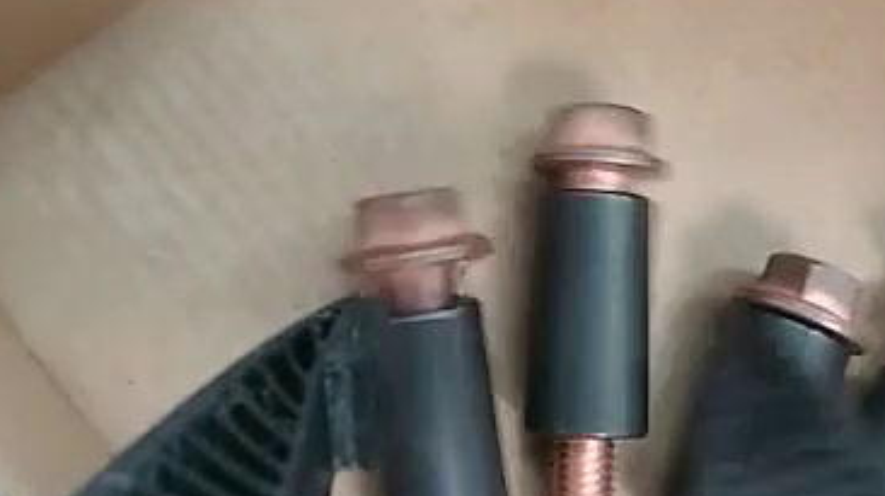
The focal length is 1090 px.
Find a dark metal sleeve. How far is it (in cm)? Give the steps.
Location: (588, 361)
Edges: (585, 433), (594, 191)
Span in pixels = √((594 − 585)² + (433 − 191)²) = 242 px
True span ≈ 3.5 cm
Distance from the camera = focal length × true span ÷ span in pixels = 1090 × 3.5 ÷ 242 = 15.8 cm
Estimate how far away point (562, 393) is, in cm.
16.0
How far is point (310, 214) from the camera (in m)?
0.175
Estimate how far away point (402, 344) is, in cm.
15.4
